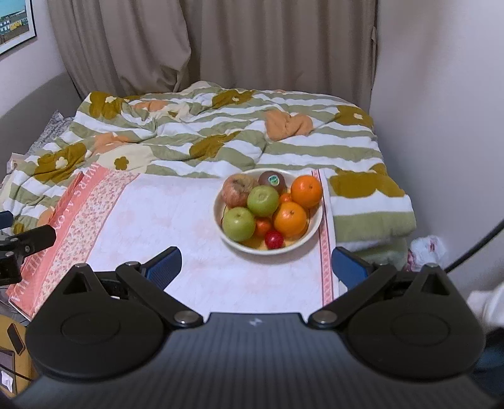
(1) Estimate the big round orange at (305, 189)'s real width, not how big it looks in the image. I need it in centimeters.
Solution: Maybe 5.7 centimeters.
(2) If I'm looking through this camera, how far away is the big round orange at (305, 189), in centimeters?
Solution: 39.6 centimeters, roughly.
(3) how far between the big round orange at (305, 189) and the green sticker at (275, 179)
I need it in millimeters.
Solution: approx 73 millimeters
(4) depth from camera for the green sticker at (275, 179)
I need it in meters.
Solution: Roughly 0.449 meters from the viewpoint.
